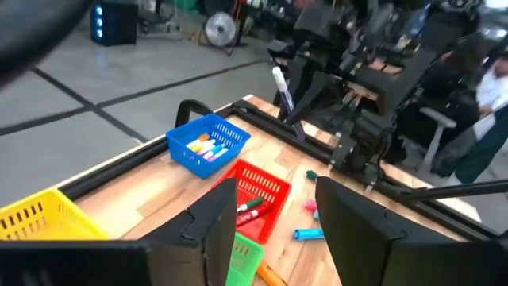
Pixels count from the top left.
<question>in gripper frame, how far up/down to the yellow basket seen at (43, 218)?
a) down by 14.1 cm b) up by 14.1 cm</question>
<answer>a)</answer>
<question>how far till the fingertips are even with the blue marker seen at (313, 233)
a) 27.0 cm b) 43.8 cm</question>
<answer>a)</answer>
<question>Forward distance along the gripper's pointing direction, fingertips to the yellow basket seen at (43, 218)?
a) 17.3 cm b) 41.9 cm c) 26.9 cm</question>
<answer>a)</answer>
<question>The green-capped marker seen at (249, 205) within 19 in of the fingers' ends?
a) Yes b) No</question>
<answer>a)</answer>
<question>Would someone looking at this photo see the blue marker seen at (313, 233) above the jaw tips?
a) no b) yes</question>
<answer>a)</answer>
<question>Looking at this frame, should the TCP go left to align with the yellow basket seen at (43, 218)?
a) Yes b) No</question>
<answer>a)</answer>
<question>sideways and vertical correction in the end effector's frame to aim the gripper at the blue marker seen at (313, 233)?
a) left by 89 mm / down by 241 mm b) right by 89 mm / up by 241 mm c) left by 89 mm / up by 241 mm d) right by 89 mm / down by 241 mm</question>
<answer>d)</answer>
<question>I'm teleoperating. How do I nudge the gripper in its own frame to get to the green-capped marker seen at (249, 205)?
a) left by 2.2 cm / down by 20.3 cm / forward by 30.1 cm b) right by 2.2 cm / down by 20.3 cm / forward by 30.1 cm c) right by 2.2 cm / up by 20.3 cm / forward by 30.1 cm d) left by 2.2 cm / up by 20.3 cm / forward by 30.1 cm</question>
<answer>a)</answer>
